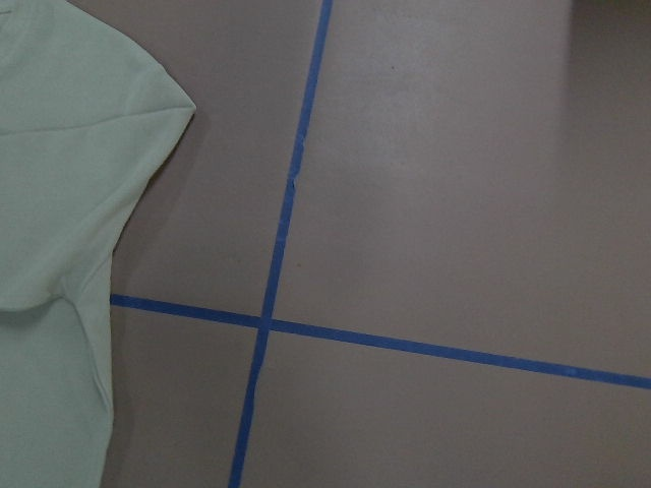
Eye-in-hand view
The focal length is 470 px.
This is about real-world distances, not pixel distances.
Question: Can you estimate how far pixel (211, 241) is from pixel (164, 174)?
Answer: approx. 7.8 centimeters

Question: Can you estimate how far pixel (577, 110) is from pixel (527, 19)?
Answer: approx. 10.6 centimeters

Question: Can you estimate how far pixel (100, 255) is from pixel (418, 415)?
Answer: approx. 31.2 centimeters

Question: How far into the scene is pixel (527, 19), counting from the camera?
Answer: approx. 47.5 centimeters

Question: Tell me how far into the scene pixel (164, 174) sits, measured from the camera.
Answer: approx. 43.7 centimeters

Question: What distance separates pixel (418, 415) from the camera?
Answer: approx. 41.5 centimeters

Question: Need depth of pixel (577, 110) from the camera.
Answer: approx. 46.3 centimeters

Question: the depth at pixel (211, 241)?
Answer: approx. 43.0 centimeters

